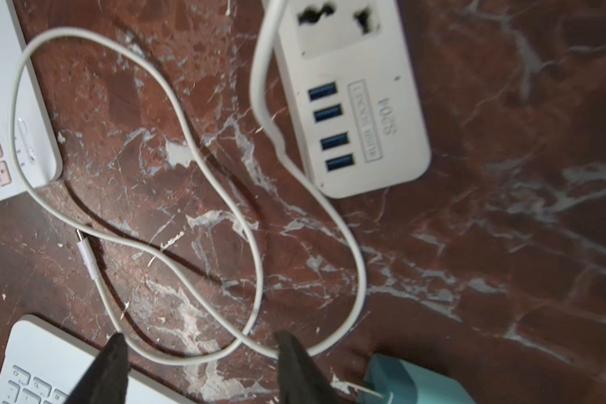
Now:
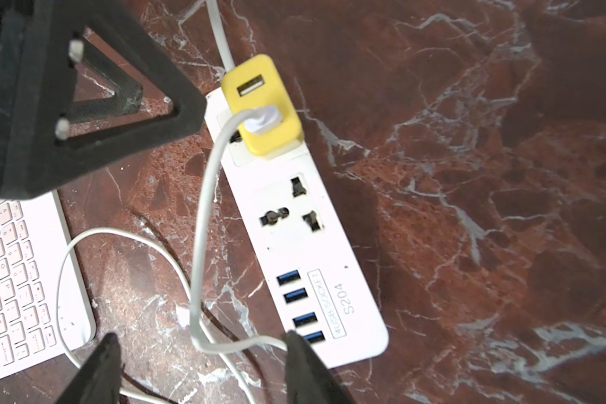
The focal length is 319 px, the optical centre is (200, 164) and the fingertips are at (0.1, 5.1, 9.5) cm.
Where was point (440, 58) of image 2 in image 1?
out of view
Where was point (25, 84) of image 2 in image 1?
out of view
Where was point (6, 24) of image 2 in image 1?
out of view
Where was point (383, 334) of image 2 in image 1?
[425, 157]
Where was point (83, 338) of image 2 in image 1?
[46, 175]
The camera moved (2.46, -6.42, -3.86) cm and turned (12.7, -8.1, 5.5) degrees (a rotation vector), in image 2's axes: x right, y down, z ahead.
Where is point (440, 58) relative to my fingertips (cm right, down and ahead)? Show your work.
Match in image 1: out of view, so can't triangulate
Depth ≈ 18.9 cm
Right of the camera ≈ 14.3 cm
Down from the camera ≈ -5.9 cm
From the fingertips = (right, down, depth) - fingertips = (14.3, -5.9, 18.9) - (0.1, 5.1, 9.5) = (14.2, -11.0, 9.4) cm
Is that point where the fingertips would close? no
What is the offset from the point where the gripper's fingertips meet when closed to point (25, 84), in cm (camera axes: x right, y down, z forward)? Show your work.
Match in image 1: out of view, so can't triangulate
Depth ≈ 8.4 cm
Right of the camera ≈ -4.6 cm
Down from the camera ≈ -1.9 cm
From the fingertips = (right, down, depth) - fingertips = (-4.6, -1.9, 8.4) - (0.1, 5.1, 9.5) = (-4.7, -7.0, -1.1) cm
Is that point where the fingertips would close? no
